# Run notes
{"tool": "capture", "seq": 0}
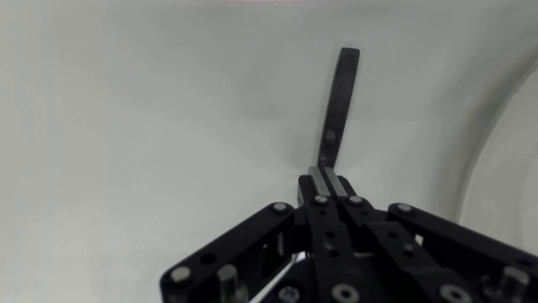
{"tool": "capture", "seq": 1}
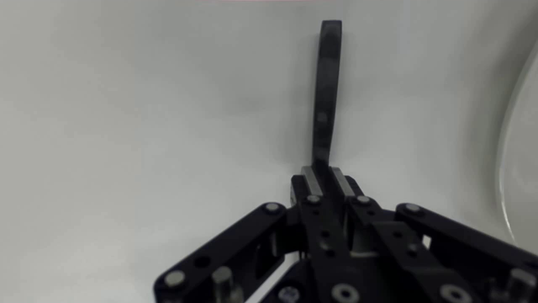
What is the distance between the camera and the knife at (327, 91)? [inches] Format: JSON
{"value_in": 5.8}
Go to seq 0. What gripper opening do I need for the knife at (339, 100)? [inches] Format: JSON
{"value_in": 0.5}
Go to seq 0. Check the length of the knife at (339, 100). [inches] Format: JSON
{"value_in": 2.6}
